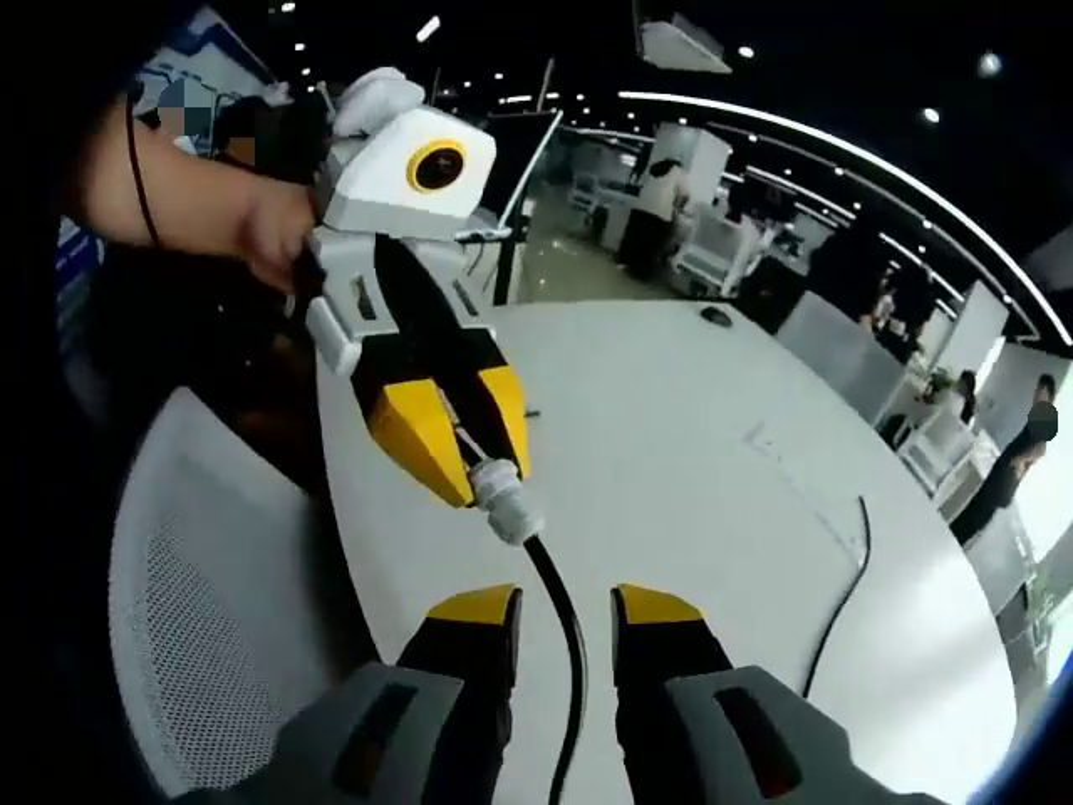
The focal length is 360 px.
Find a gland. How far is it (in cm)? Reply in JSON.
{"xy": [498, 500], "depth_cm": 11.7}
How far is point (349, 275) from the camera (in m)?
0.12
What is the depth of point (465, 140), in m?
0.12
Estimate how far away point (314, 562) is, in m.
0.26
